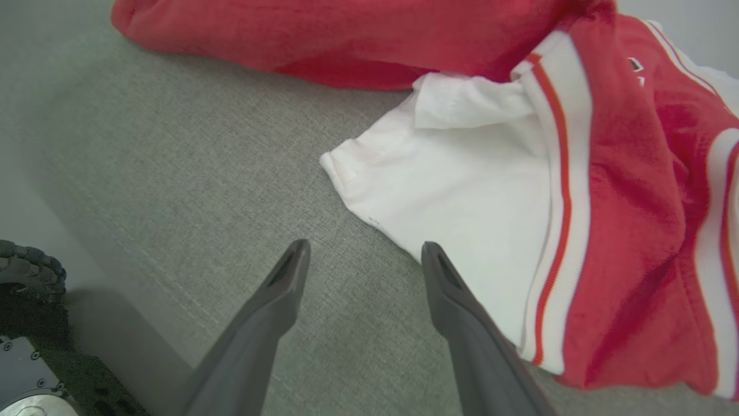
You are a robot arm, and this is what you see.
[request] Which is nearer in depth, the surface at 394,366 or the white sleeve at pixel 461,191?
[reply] the surface at 394,366
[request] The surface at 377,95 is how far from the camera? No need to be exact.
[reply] About 0.16 meters.
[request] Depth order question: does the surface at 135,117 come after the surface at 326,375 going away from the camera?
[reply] yes
